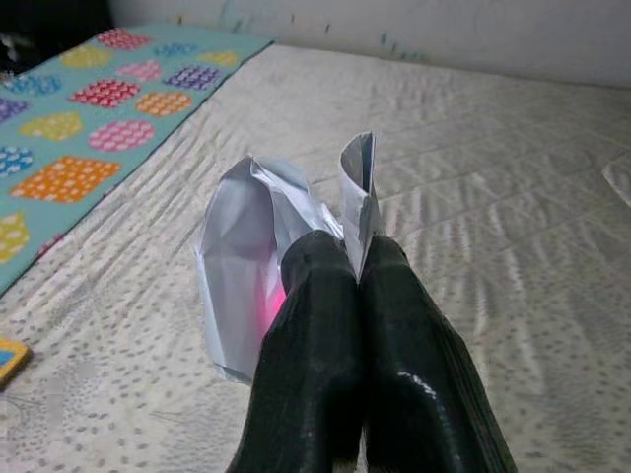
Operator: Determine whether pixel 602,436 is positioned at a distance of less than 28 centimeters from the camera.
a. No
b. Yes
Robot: a.
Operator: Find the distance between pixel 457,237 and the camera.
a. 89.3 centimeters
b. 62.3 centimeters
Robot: b.
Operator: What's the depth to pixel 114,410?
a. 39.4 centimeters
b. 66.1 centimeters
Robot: a.
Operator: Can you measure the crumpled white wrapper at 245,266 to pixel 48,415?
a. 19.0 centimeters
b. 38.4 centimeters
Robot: b.
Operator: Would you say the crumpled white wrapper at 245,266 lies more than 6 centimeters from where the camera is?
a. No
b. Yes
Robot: b.
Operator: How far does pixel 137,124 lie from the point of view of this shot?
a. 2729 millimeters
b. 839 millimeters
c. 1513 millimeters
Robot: b.
